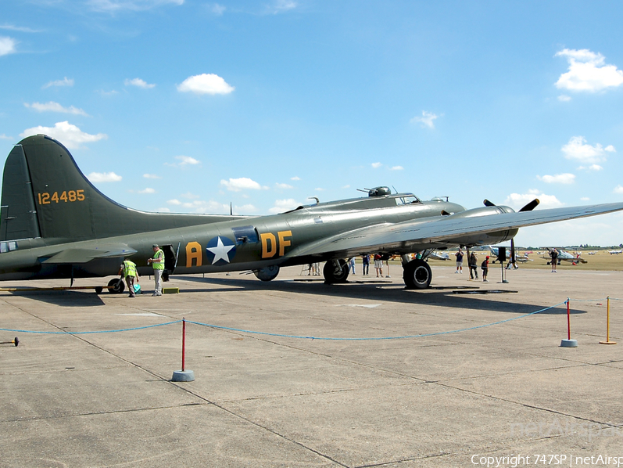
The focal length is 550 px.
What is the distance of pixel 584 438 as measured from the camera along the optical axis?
5329 mm

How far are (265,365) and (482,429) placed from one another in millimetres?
3809

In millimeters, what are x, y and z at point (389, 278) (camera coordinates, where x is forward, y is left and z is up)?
(35635, -5036, -2854)

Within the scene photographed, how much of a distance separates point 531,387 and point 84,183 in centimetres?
1696

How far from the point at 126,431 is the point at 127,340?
5.51 metres

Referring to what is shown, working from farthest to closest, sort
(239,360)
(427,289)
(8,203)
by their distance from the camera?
(427,289), (8,203), (239,360)

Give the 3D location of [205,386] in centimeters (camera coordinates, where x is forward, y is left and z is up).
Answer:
(723, 139, -200)

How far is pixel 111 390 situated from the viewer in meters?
6.85

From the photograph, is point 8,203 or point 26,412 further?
point 8,203

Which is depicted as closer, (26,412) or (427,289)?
(26,412)

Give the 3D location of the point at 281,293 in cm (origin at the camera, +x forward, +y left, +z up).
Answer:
(2236, 121, -240)

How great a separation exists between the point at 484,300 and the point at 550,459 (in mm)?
14788

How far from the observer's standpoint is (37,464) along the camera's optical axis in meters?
4.52

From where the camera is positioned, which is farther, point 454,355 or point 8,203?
point 8,203

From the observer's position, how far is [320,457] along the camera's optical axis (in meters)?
4.83

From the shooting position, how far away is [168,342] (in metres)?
10.4

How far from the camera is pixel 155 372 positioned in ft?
26.2

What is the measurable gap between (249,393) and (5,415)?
2.72m

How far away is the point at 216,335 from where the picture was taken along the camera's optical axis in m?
11.4

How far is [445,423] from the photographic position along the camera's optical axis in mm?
5809

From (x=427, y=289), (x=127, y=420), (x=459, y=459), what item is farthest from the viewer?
(x=427, y=289)

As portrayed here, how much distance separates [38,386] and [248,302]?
11492 millimetres

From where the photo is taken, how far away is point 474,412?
617 centimetres
